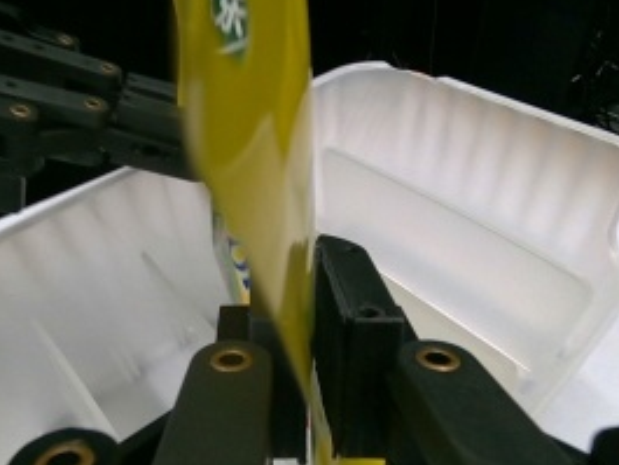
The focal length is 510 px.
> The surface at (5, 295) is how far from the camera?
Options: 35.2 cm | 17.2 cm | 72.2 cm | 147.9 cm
17.2 cm
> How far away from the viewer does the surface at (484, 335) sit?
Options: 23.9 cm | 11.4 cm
23.9 cm
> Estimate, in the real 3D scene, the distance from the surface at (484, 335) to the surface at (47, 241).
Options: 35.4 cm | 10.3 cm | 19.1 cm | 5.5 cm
19.1 cm
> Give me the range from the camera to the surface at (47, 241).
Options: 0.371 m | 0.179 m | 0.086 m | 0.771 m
0.179 m
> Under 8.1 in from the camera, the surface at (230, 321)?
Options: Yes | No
Yes
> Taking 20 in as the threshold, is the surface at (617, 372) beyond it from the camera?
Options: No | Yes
No
